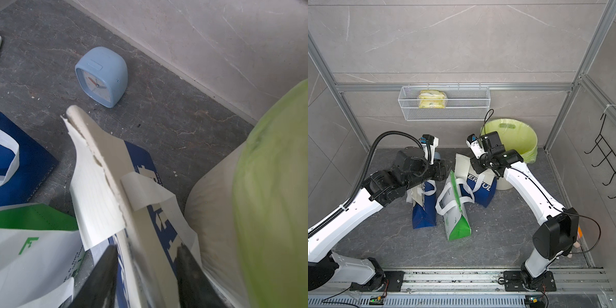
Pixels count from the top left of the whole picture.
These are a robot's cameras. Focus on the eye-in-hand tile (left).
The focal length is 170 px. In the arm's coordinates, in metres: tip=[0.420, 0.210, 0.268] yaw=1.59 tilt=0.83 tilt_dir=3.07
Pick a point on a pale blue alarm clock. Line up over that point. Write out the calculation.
Pale blue alarm clock: at (102, 76)
Spot straight below the gripper: (150, 252)
Offset right in the picture ≈ -0.075 m
Offset up in the picture ≈ 0.256 m
Picture right, in the arm's axes = (cos(yaw), sin(yaw)) = (cos(1.59), sin(1.59)) = (-0.019, 1.000)
Picture up, in the arm's axes = (-sin(yaw), cos(yaw)) = (-1.000, -0.019)
Move = offset right · picture right + offset up · picture up = -0.075 · (-0.019, 1.000) + 0.256 · (-1.000, -0.019) = (-0.255, -0.080) m
Target = tip + move = (0.420, 0.210) + (-0.255, -0.080) = (0.165, 0.130) m
Length of the move = √((-0.255)² + (-0.080)²) = 0.267 m
Lined up before the move (within 0.02 m)? 0.267 ≥ 0.02, so no
